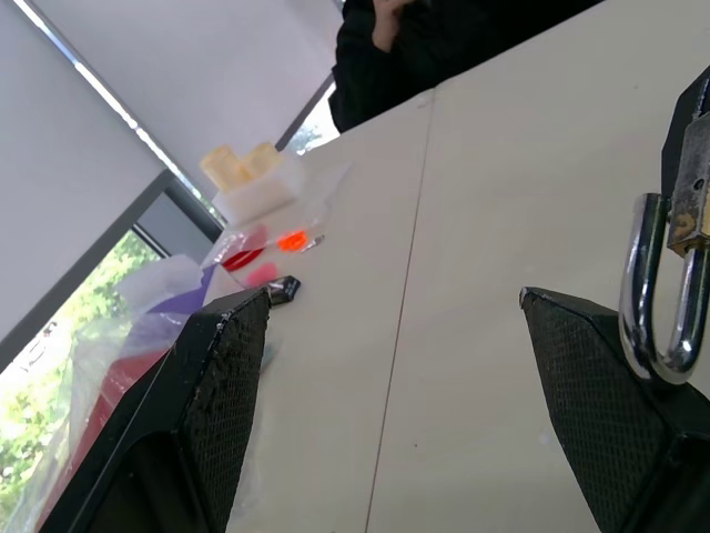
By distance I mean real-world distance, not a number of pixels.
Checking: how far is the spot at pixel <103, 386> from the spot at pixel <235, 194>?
44.3 cm.

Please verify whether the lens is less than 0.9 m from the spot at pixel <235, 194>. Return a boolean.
True

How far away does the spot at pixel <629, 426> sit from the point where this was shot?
6.2 cm.

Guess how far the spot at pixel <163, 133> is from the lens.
95.8 cm.

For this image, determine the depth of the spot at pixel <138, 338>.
36.6 cm.

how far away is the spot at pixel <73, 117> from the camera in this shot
81.2 cm.

